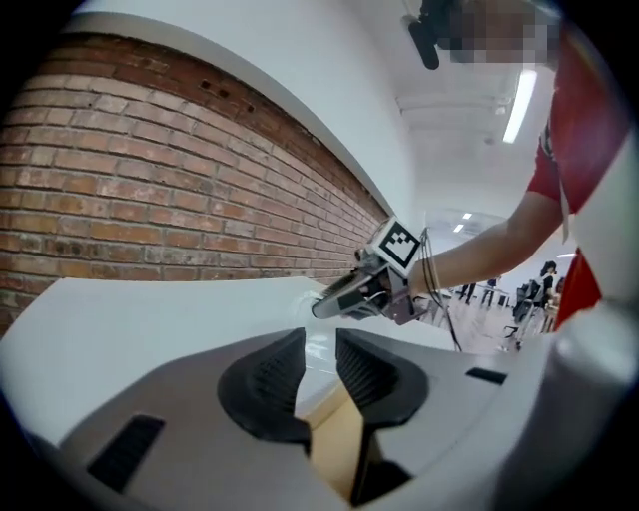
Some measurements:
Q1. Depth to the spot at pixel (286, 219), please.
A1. 0.702 m

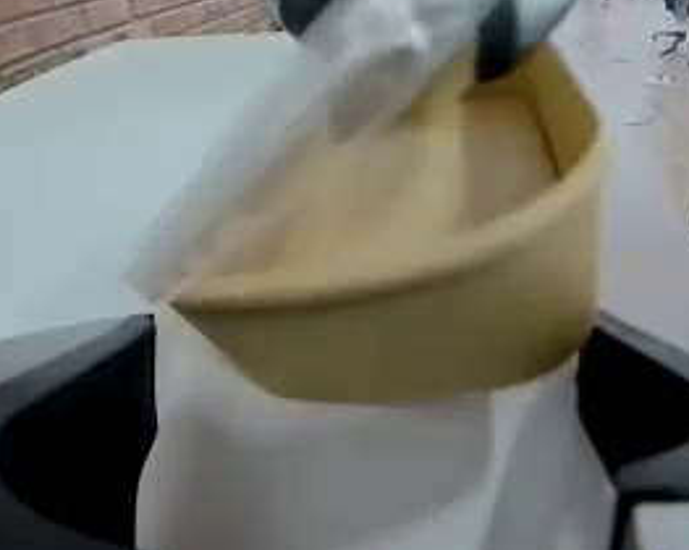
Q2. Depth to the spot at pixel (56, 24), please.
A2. 0.485 m

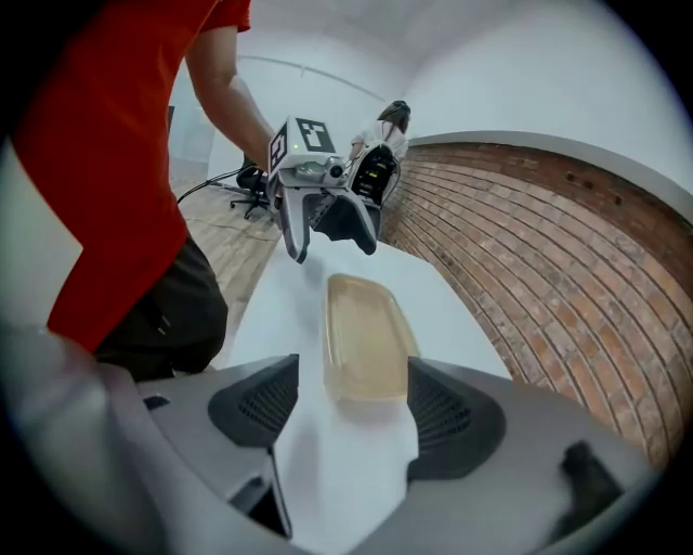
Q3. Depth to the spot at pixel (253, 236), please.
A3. 1.573 m

